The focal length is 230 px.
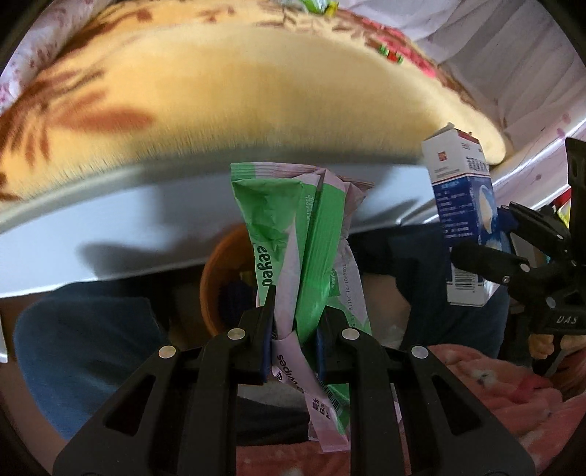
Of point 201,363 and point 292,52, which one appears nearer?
point 201,363

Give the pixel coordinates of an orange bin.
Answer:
(219, 278)

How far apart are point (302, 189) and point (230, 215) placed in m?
0.24

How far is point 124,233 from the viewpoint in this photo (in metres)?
0.24

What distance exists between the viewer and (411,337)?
12.54 inches

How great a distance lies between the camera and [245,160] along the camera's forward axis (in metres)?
0.16

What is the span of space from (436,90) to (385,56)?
0.12m

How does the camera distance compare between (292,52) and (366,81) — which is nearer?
(292,52)

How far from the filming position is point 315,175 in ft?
0.33

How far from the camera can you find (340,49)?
0.17 metres

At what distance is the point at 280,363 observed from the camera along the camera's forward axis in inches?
3.18

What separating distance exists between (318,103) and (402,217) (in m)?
0.59

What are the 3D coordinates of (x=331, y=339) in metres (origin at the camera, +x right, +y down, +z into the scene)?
(0.013, 0.037, 0.075)

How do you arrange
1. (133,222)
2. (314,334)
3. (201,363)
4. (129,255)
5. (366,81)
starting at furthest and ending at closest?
(129,255) > (133,222) > (366,81) > (314,334) > (201,363)

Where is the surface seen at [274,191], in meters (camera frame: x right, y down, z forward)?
(-0.009, -0.020, 0.096)

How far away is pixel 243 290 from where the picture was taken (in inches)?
18.37

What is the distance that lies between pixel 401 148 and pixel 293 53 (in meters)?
0.14

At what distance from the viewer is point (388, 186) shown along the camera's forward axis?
370mm
